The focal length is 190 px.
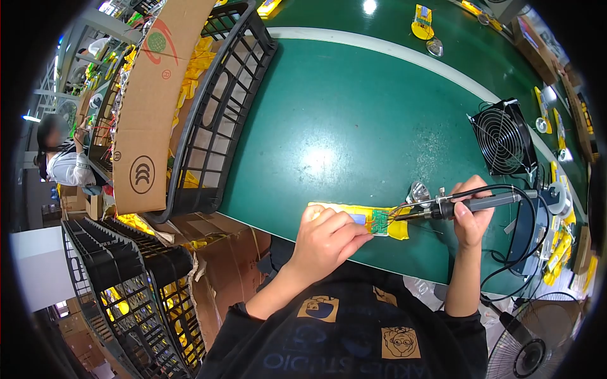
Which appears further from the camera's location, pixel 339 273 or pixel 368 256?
pixel 339 273

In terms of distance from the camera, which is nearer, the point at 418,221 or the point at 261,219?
the point at 418,221

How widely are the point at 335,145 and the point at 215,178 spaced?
23.0cm

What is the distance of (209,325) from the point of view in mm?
364

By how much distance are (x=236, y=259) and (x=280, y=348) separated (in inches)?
17.61

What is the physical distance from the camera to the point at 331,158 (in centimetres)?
31.0

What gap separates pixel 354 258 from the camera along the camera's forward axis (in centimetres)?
31.2

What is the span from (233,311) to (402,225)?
0.353 meters

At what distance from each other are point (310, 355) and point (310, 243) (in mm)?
148

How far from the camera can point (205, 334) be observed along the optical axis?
344 millimetres

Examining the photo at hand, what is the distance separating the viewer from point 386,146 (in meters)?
0.291

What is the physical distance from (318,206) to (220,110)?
21.6 cm

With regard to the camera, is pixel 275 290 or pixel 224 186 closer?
pixel 275 290

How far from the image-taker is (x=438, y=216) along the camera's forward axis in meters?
0.194

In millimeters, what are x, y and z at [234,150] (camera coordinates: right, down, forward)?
(-135, -99, 329)

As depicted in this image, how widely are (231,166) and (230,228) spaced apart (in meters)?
0.360

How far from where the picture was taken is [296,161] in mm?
320

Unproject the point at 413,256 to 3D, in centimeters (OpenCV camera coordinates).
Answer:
(18.5, 9.0, 29.2)

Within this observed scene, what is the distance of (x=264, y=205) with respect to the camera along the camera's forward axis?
339mm

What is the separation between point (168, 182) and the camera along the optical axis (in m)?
0.215

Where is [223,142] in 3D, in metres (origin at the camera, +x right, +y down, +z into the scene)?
(-0.159, -0.118, 0.330)
